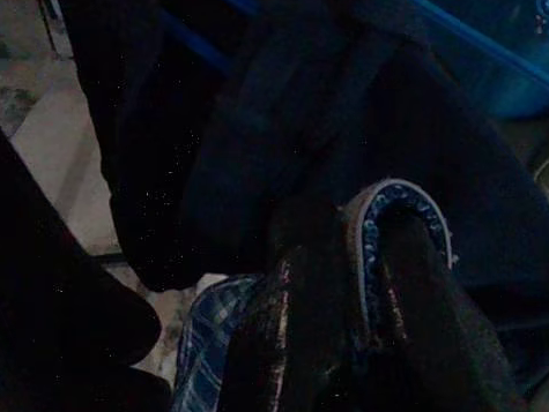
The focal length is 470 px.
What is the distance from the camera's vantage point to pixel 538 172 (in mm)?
592

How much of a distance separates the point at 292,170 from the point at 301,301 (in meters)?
0.120

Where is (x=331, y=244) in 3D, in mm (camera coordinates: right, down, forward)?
(9, 6, 72)

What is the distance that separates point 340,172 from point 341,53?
0.142 feet

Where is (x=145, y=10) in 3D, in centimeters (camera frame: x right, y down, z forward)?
(-5.5, -8.4, 20.6)

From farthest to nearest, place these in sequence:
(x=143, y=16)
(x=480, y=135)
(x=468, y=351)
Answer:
(x=143, y=16) > (x=480, y=135) > (x=468, y=351)

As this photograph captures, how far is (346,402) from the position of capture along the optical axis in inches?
2.46

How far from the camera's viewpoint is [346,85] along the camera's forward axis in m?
0.159

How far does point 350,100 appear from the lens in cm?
16.0

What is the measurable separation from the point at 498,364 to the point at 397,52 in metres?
0.121

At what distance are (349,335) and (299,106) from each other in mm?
116

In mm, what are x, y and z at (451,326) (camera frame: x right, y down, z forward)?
(23, 16, 59)

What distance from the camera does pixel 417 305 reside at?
62mm

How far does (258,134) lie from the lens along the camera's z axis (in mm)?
173

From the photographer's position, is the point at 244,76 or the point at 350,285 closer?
the point at 350,285

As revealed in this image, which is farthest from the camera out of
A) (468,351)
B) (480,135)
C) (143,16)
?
(143,16)

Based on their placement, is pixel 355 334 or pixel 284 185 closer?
pixel 355 334

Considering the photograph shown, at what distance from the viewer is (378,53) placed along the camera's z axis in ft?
0.500

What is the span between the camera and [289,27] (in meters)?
0.156

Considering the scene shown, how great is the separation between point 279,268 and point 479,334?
29 millimetres

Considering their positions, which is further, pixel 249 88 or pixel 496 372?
pixel 249 88

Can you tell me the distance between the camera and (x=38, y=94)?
3.434ft
